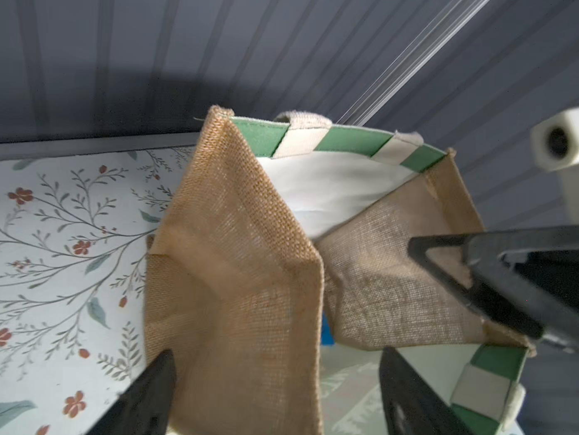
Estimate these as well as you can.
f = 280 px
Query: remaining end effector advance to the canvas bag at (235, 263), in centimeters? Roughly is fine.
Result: About 9 cm along the axis.
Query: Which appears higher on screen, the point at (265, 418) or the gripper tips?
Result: The gripper tips are higher in the camera image.
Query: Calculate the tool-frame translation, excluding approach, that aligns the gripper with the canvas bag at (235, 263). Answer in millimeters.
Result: You'd move 28 mm to the left and 34 mm down.
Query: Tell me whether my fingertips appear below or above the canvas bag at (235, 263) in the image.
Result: The fingertips appear below the canvas bag at (235, 263) in the image.
